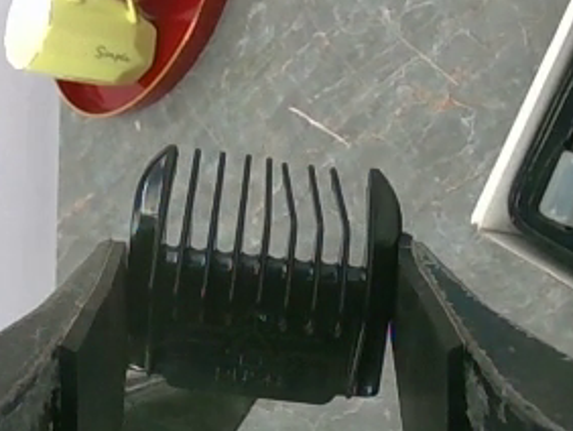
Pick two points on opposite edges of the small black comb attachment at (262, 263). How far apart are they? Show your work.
Actual size: about 4.3 cm
Edges: (246, 394), (274, 165)
Apparent size = sqrt((274 - 246)^2 + (394 - 165)^2) = 231 px
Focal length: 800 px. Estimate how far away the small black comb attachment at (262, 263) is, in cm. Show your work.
Distance from the camera = focal length * actual size / apparent size = 800 * 4.3 / 231 = 14.9 cm
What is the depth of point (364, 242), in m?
0.14
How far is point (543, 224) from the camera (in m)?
0.36
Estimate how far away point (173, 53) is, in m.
0.69
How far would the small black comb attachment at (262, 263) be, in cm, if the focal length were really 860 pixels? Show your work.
Distance from the camera = focal length * actual size / apparent size = 860 * 4.3 / 231 = 16.0 cm
